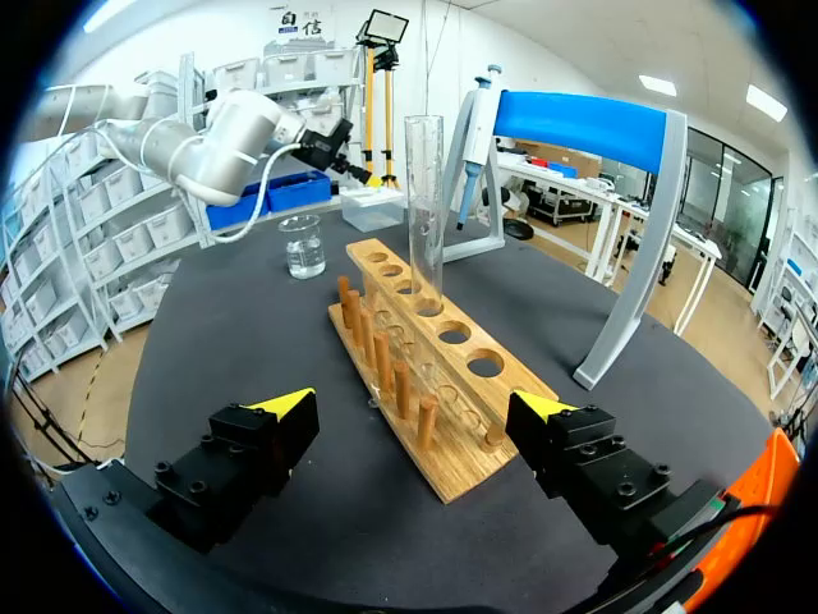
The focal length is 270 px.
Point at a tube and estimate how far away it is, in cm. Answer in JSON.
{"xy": [424, 128], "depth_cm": 11.4}
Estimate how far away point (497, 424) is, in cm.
12.2
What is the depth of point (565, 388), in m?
0.22
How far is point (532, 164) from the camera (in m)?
1.84
